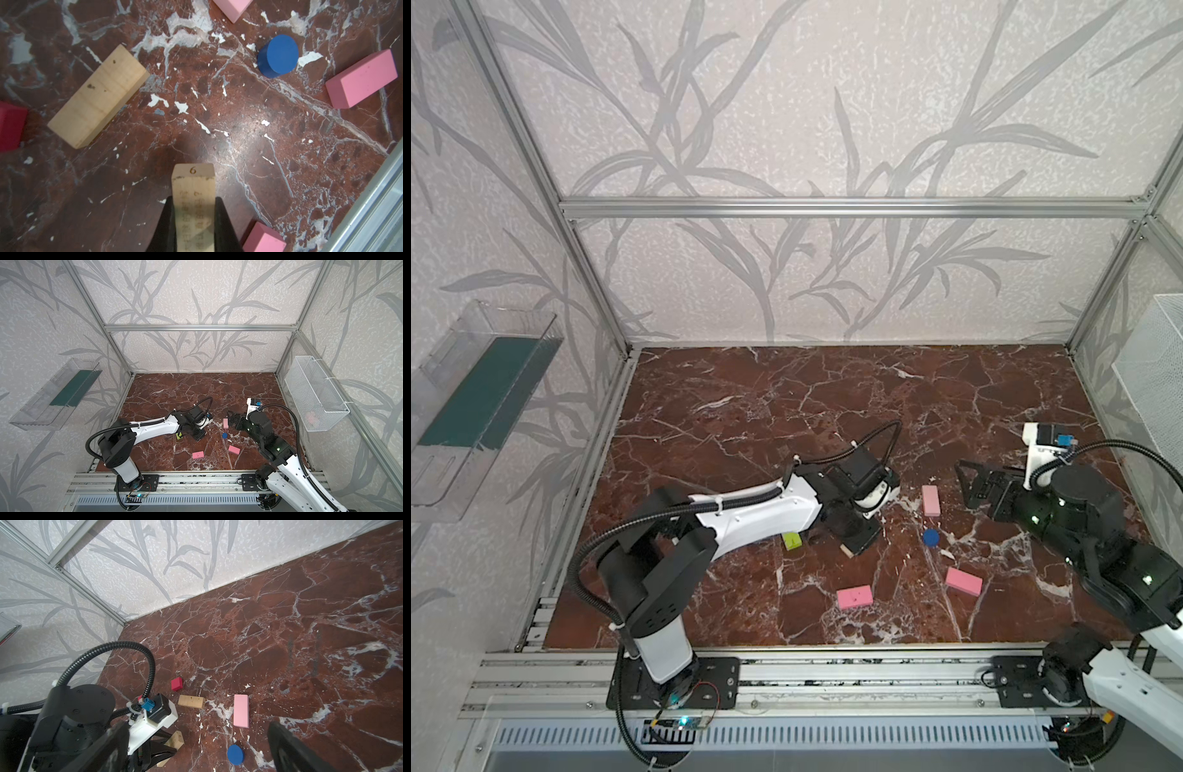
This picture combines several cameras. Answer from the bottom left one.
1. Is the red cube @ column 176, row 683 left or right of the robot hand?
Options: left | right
left
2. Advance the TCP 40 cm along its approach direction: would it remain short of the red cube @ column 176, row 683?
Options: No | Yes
No
